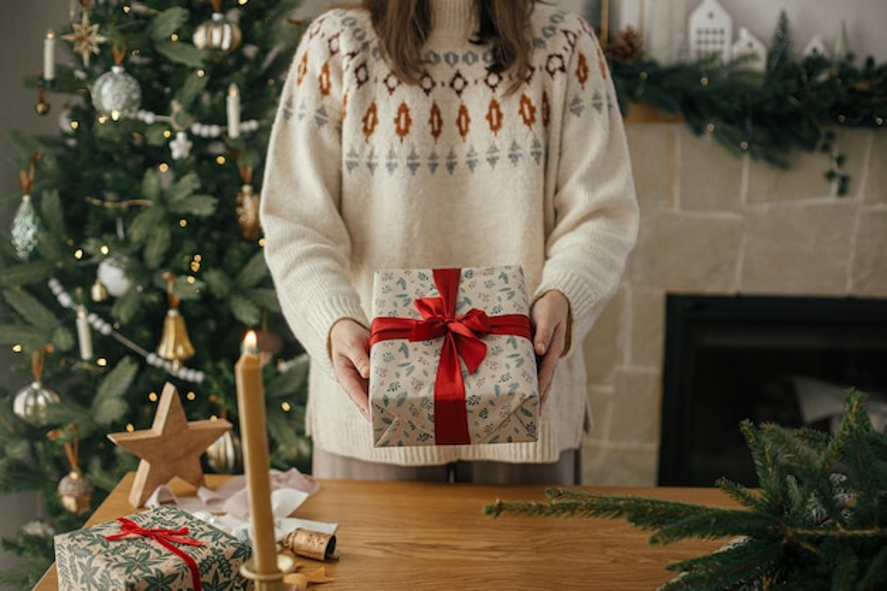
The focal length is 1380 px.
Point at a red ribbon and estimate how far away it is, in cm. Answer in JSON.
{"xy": [451, 347], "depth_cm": 171.4}
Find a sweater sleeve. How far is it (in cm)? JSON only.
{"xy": [309, 196], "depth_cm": 202.6}
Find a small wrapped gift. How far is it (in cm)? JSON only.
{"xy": [452, 357], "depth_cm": 170.9}
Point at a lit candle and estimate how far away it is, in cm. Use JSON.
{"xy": [257, 455], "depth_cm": 126.0}
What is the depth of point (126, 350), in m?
2.787
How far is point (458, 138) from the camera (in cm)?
205.7
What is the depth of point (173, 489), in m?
1.959
